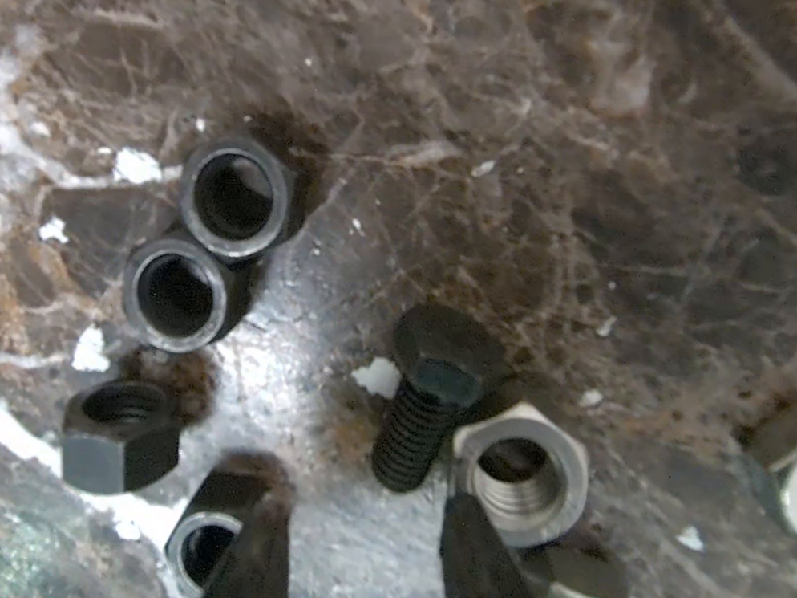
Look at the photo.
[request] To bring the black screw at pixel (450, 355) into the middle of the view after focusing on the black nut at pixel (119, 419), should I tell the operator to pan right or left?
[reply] Right
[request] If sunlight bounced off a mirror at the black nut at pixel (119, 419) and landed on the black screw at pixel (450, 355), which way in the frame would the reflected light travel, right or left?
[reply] Right
